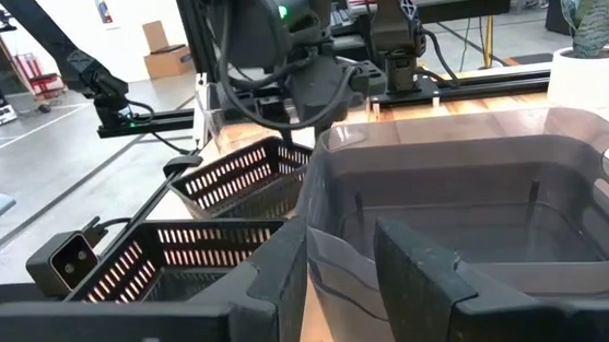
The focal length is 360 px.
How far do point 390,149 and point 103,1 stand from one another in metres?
4.898

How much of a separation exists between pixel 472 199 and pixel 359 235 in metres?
0.100

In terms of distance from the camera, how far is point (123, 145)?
3095 mm

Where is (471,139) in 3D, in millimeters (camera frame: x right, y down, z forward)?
(130, -25, 273)

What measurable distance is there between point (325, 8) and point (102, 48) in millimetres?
4823

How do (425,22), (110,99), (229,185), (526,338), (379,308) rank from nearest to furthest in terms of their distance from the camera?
(526,338) → (379,308) → (229,185) → (110,99) → (425,22)

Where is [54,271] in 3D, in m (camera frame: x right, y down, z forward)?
(-0.221, 0.089, 0.317)

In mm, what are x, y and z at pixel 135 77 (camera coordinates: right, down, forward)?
(-2153, -1195, 4547)

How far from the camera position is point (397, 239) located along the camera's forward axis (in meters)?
0.088

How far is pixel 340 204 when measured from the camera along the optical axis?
0.996ft

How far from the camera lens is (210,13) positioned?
27.5cm

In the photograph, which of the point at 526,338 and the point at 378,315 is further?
the point at 378,315

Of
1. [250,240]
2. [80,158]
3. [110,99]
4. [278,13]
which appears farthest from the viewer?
[80,158]

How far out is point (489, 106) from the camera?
1.908ft

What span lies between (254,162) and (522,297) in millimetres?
432

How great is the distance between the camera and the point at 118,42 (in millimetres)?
4306

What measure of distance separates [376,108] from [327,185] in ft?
1.276

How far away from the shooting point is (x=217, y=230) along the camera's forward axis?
32.8 centimetres

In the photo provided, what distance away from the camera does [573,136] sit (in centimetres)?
24.4

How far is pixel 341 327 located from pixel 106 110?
2.307ft

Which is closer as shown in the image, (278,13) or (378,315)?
(378,315)

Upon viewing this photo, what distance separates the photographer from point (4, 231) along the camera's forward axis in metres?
2.125

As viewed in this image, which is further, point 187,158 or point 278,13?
point 187,158
